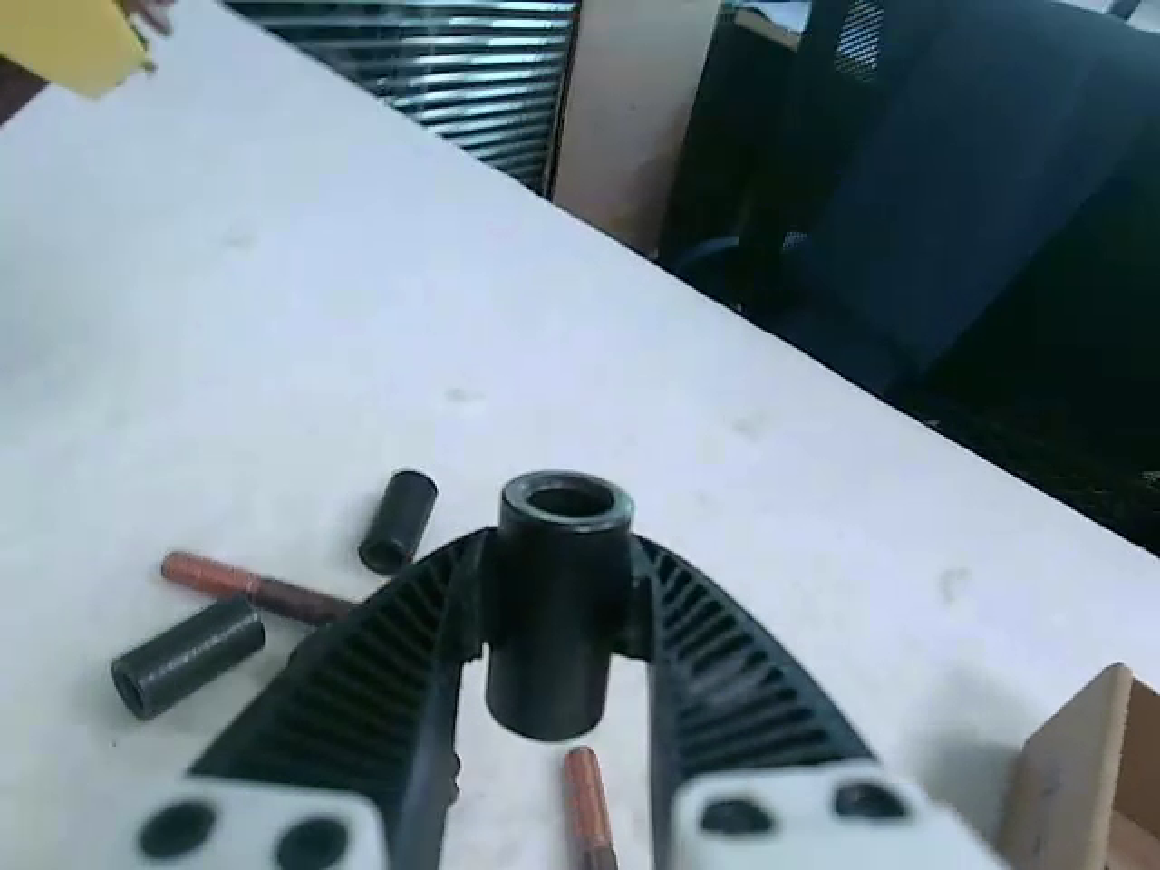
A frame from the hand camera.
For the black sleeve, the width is 2.2 cm.
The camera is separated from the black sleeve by 12.0 cm.
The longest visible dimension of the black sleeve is 4.2 cm.
